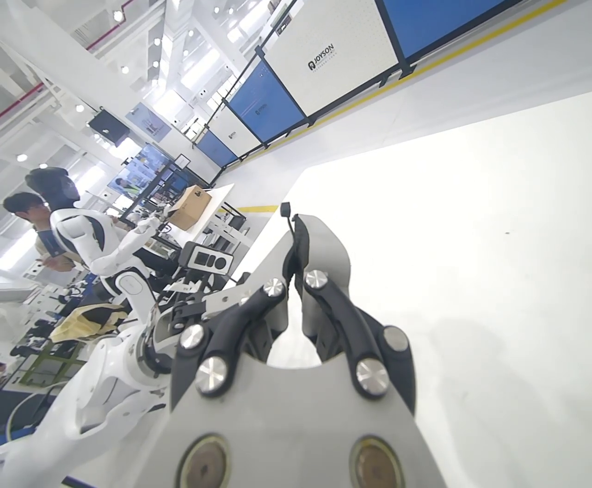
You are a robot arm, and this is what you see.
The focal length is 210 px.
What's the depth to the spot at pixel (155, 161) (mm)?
roughly 3768 mm
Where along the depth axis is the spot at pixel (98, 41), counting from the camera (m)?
roughly 3.331 m
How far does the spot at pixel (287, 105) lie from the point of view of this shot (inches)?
roughly 117.1 in
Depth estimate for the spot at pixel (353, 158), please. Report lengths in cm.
roughly 54.4 cm
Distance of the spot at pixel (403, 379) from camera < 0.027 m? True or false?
false
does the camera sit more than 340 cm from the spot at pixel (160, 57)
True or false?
true
